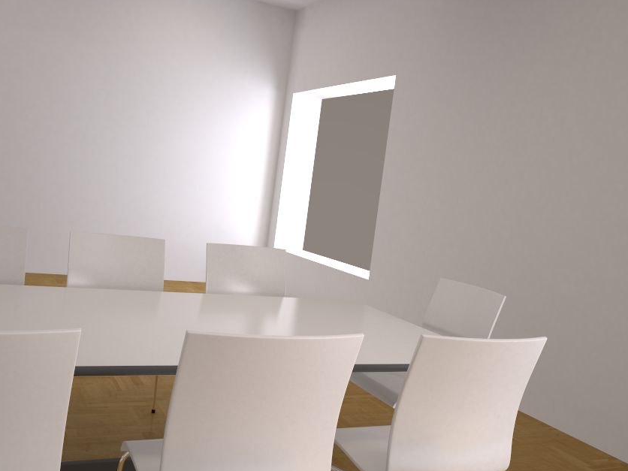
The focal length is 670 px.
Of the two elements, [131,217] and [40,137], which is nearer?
[40,137]

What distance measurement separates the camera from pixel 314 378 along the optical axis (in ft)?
5.59

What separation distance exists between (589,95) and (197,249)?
5.23 meters

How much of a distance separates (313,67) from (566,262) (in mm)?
4478

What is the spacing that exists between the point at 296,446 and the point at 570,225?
301 centimetres

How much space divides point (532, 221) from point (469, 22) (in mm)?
1806

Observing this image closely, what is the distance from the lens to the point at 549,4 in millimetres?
4508

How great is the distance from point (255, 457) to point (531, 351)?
0.89 metres

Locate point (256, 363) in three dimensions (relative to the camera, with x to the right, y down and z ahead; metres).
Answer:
(-0.14, 0.31, 1.60)

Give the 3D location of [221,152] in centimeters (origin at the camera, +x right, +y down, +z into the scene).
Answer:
(-112, -101, 817)

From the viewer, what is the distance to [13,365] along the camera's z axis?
54.0 inches

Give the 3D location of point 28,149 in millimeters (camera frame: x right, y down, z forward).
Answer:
(-3063, -919, 7222)

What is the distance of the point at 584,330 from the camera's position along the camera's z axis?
403cm

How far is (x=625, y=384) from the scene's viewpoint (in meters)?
3.74

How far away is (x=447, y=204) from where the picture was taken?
5325 mm

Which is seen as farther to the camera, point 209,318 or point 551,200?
point 551,200

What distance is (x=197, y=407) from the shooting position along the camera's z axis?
1.61m

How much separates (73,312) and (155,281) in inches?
39.7

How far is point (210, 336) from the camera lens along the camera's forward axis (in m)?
1.54

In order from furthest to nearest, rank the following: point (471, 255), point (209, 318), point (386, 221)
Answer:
point (386, 221) > point (471, 255) > point (209, 318)

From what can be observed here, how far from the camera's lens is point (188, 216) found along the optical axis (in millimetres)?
8076

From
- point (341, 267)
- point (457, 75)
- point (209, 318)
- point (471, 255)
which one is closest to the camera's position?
point (209, 318)

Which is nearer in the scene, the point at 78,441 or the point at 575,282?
the point at 78,441
